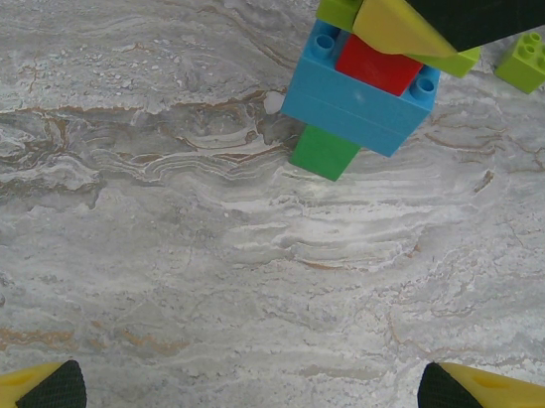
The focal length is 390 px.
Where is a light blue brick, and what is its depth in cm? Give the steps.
Position in the image: (303, 107)
Edge pixels: (285, 101), (399, 146)
Apparent size = √((399 - 285)² + (146 - 101)²) = 123 px
Real size ≈ 6.0 cm
Distance = focal length × real size / apparent size = 390 × 6.0 / 123 = 19.0 cm
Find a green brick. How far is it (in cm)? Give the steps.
Position in the image: (323, 153)
Edge pixels: (298, 143), (347, 164)
Apparent size = √((347 - 298)² + (164 - 143)²) = 53 px
Real size ≈ 3.1 cm
Distance = focal length × real size / apparent size = 390 × 3.1 / 53 = 22.8 cm
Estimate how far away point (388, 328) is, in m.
0.21
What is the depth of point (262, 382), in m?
0.19
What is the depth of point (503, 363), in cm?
21.5
